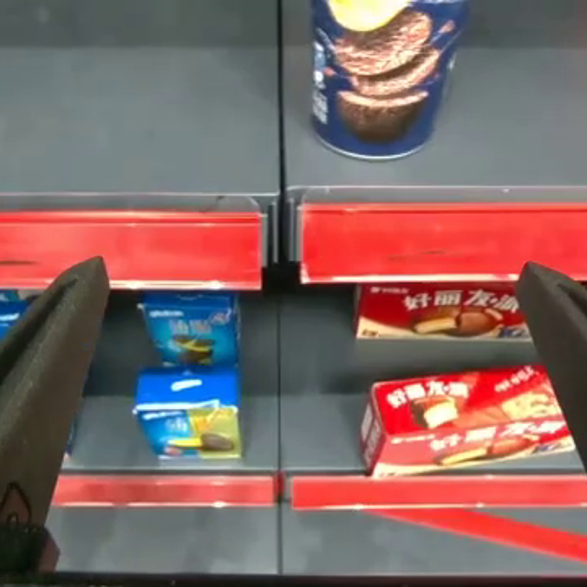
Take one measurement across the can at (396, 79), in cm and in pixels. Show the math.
Real size ≈ 6.0 cm
Endpoints: (313, 79), (447, 79)
Size in the image = 447 − 313 = 134 px
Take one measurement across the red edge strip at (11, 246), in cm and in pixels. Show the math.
Real size ≈ 3.8 cm
Endpoints: (11, 212), (11, 286)
Size in the image = 286 − 212 = 74 px
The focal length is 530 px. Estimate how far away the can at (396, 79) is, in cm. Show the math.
Depth = focal length × real size ÷ size in the image = 530 × 6.0 ÷ 134 = 23.7 cm
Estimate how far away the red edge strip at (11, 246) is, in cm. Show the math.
Depth = focal length × real size ÷ size in the image = 530 × 3.8 ÷ 74 = 27.2 cm
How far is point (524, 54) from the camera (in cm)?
31.4
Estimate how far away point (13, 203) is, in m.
0.268
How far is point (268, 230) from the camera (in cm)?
26.2
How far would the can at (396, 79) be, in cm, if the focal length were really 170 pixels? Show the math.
Depth = focal length × real size ÷ size in the image = 170 × 6.0 ÷ 134 = 7.6 cm
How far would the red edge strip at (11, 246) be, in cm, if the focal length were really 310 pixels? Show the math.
Depth = focal length × real size ÷ size in the image = 310 × 3.8 ÷ 74 = 15.9 cm
